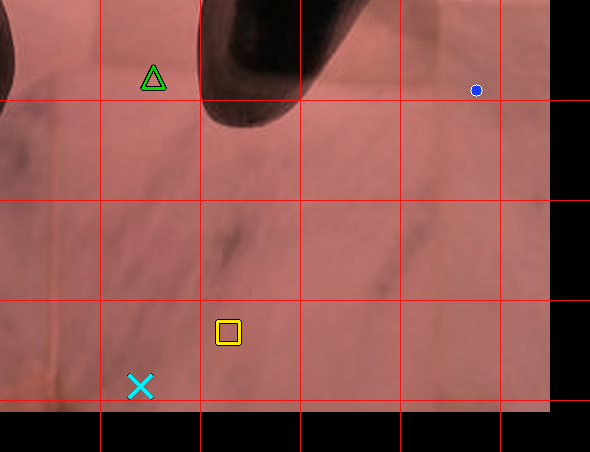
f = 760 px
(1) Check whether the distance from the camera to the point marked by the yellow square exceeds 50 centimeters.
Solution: Yes.
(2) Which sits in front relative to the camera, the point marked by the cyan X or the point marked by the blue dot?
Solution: point marked by the cyan X
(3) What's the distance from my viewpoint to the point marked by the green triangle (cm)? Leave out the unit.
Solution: 67.2
